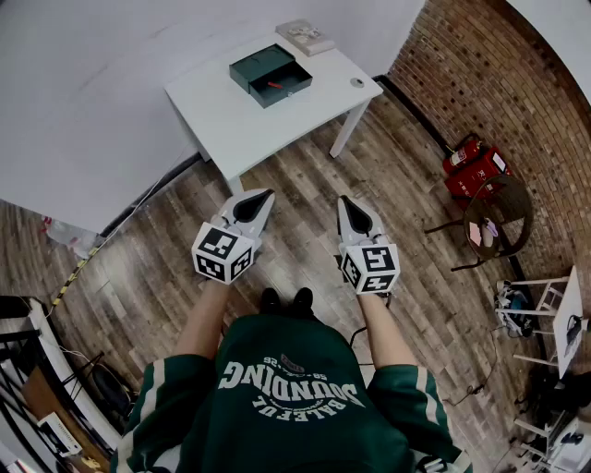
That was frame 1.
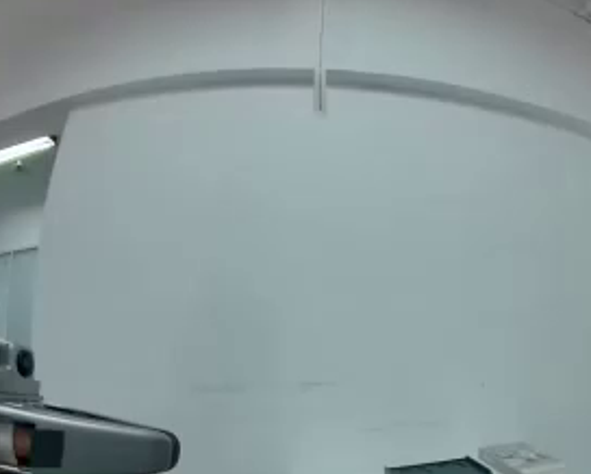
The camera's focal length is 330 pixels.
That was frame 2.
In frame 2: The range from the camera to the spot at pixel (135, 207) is 1200 millimeters.
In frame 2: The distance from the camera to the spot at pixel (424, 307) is 973 millimeters.
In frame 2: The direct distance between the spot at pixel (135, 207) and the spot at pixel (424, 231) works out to 990 millimeters.
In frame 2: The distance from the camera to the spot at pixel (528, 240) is 1030 millimeters.
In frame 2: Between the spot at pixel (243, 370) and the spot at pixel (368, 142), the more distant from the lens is the spot at pixel (368, 142).
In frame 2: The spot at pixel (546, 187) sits 1105 millimeters from the camera.
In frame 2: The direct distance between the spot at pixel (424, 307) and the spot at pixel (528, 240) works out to 501 millimeters.
